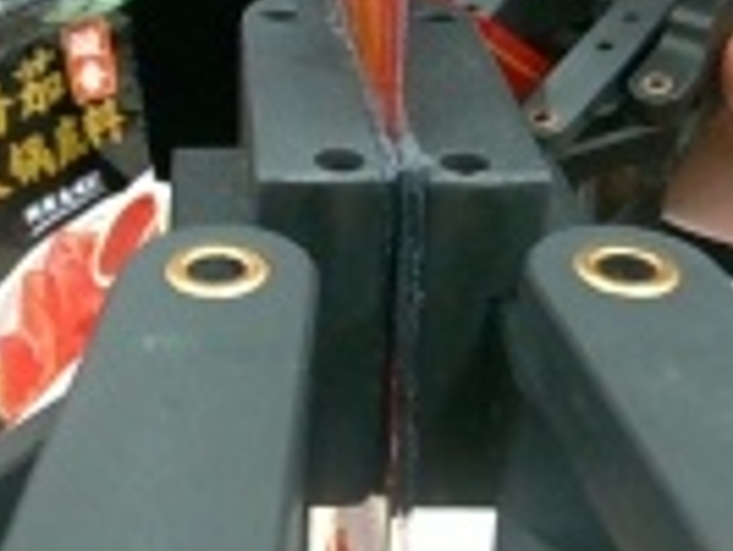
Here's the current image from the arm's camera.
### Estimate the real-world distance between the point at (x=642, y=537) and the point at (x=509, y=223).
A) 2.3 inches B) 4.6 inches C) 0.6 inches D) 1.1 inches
D

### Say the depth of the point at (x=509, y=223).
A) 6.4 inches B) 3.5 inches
B

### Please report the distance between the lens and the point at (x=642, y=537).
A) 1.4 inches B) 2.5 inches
B

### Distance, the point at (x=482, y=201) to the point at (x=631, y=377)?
0.9 inches

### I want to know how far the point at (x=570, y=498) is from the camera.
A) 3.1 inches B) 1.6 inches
A

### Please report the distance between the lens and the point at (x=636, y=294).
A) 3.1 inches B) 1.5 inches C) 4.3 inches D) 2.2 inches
A

